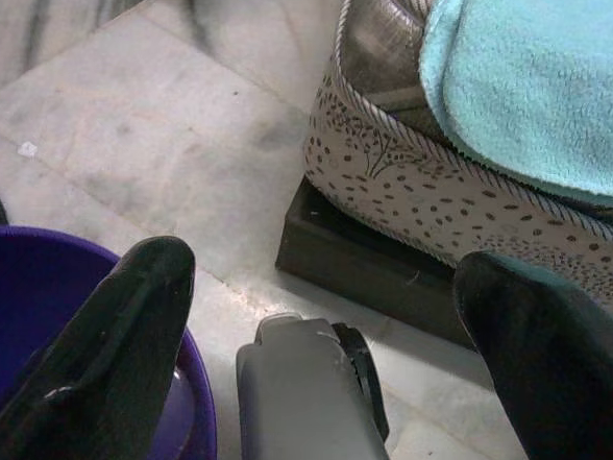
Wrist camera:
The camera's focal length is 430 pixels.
Input: How far into the scene is point (162, 255), counting from the camera?
[A] 5.2 cm [B] 3.1 cm [C] 8.7 cm [D] 1.8 cm
Output: C
Input: Need the closer of point (146, 217) and point (528, 14) to the camera.
[A] point (146, 217) [B] point (528, 14)
Output: B
Input: From where this photo was taken, how far away is point (270, 49)?
[A] 124.9 cm [B] 73.4 cm [C] 25.3 cm [D] 43.1 cm
Output: B
Input: Estimate the real-world distance between point (162, 255) and point (528, 14).
[A] 30.1 cm [B] 43.4 cm [C] 20.8 cm
Output: C
Input: What's the range from the camera to point (340, 348)?
[A] 24.6 cm [B] 38.9 cm [C] 61.5 cm
Output: A
Input: Determine whether point (609, 75) is positioned at a distance of less than 12 cm from the camera.
[A] No [B] Yes
Output: A
Input: camera to point (612, 176) distance pls
[A] 5.8 cm [B] 21.2 cm [C] 11.1 cm
Output: B
